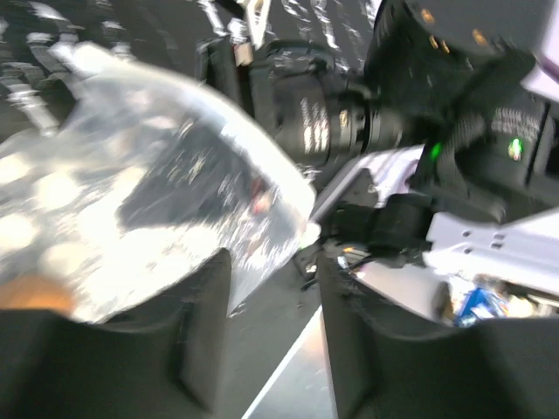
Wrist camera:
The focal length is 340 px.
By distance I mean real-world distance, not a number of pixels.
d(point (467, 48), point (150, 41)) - 27.0 cm
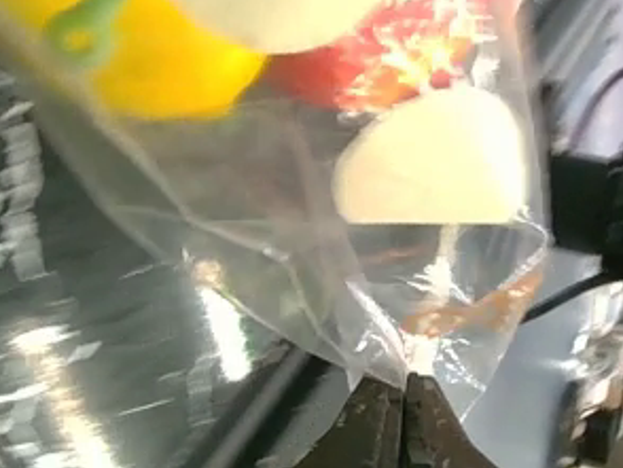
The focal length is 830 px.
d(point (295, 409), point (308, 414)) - 1.0 cm
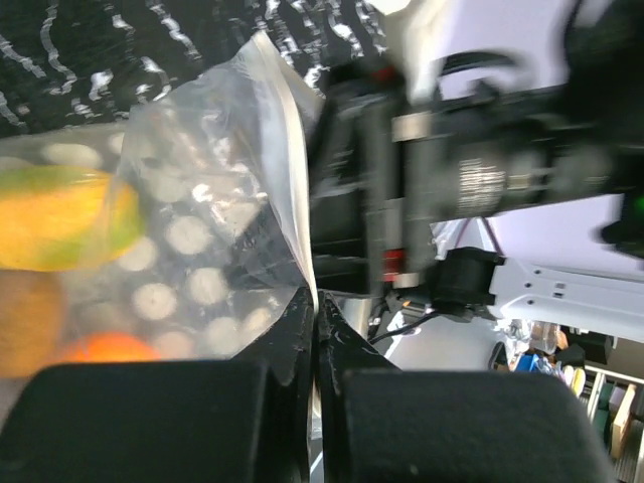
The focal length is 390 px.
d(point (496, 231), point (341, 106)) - 75.4 cm
